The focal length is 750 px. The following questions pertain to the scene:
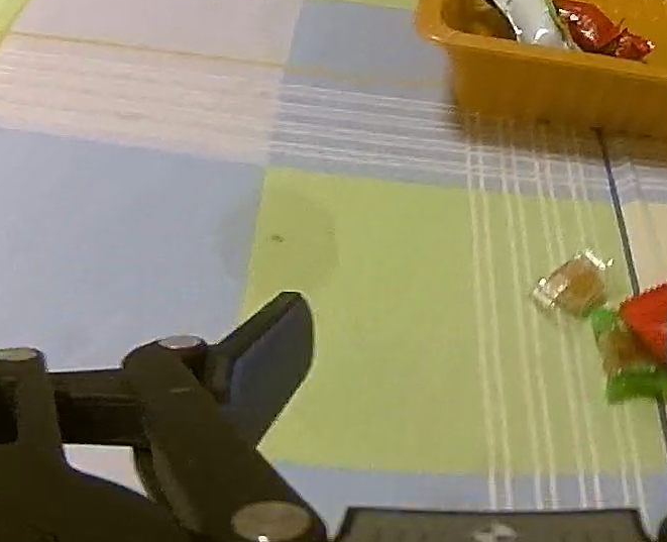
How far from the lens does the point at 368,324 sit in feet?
1.04

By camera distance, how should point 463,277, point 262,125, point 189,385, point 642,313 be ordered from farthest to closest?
point 262,125
point 463,277
point 642,313
point 189,385

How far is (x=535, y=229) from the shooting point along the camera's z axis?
0.35 metres

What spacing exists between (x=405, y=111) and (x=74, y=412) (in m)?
0.33

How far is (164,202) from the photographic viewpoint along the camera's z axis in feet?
1.15

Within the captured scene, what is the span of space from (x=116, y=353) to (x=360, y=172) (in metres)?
0.15

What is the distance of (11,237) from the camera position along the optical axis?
330mm

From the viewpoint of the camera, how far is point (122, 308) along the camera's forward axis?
31.5cm

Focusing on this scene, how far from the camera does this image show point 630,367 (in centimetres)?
29.3

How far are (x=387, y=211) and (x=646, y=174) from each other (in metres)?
0.14

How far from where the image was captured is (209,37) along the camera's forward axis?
0.42 m

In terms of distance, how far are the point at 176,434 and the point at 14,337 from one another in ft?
0.81

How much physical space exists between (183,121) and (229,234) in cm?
7.8

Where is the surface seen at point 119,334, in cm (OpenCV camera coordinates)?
(-8.9, 2.9, 30.7)

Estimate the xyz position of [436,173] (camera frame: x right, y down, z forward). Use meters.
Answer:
(0.051, -0.048, 0.370)

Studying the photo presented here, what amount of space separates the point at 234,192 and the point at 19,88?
0.14 metres

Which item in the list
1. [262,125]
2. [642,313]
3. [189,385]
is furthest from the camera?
[262,125]

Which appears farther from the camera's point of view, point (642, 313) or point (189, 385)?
point (642, 313)

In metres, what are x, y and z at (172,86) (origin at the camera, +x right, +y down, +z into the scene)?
(-0.089, -0.096, 0.395)

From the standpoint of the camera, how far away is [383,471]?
0.28m

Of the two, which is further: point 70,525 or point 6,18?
point 6,18

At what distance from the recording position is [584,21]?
40.5 centimetres

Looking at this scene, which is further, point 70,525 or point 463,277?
point 463,277
